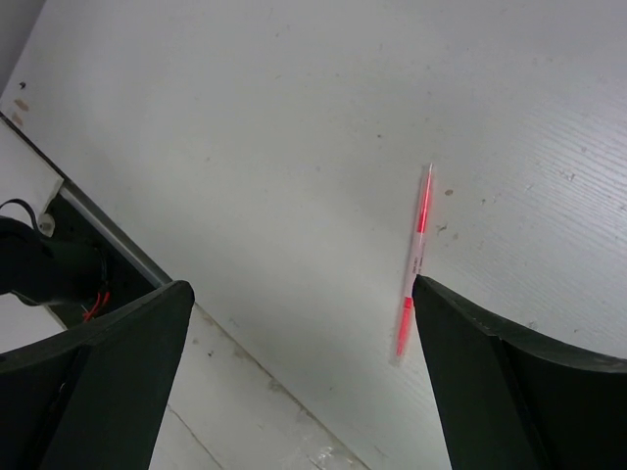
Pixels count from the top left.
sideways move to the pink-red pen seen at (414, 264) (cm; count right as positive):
8.0
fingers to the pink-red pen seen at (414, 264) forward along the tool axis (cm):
8.9
